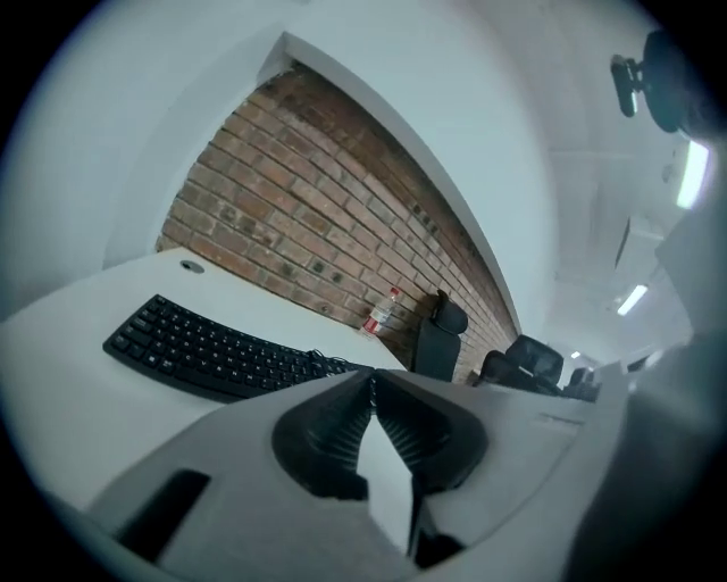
The distance between the lens and point 316,207 is 52.9 cm.
The estimated distance from point 280,217 to point 316,207 is 12.4 cm.
As the crow flies, point 459,166 to point 317,358 is 77.6 cm.
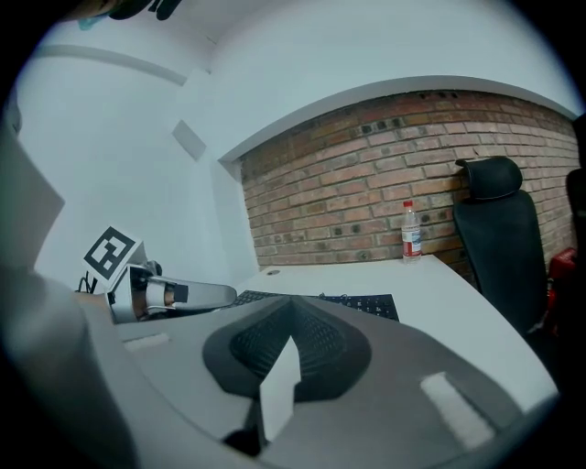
The distance between the lens and point 370,256 is 57.0 cm.
The estimated distance from point 277,114 to point 309,203 is 44.0 cm.
As the crow flies, point 243,278 to point 239,271 is 4.8 cm.
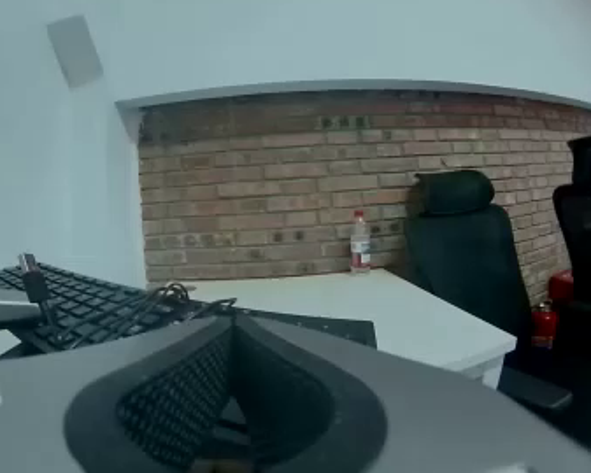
The distance between the lens and point 102,49 is 59.9 cm.
The estimated distance from point 102,49 to point 58,144 is 36.5 cm.
As the crow flies, point 353,181 to point 448,331 is 65.1 cm.
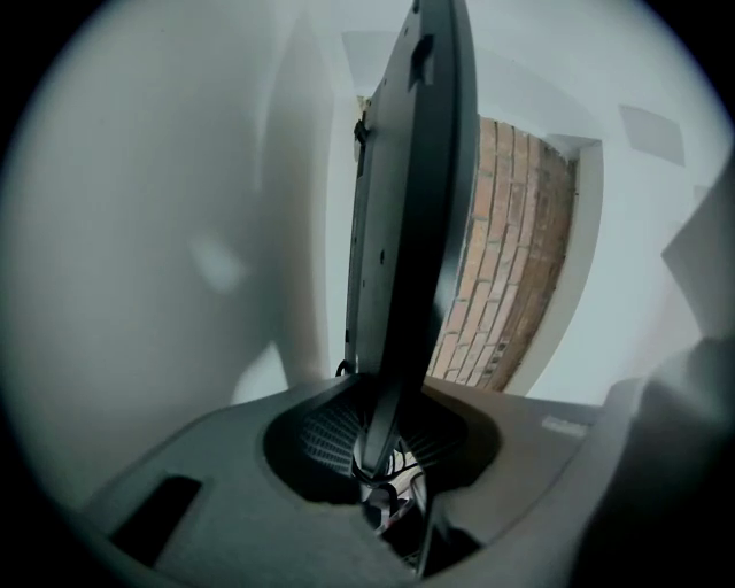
The distance between the lens and point 334,284 is 28.4 cm.
The estimated distance from point 334,284 to point 480,288 is 47.1 cm.
As the crow flies, point 490,173 to point 317,193 is 50.9 cm.
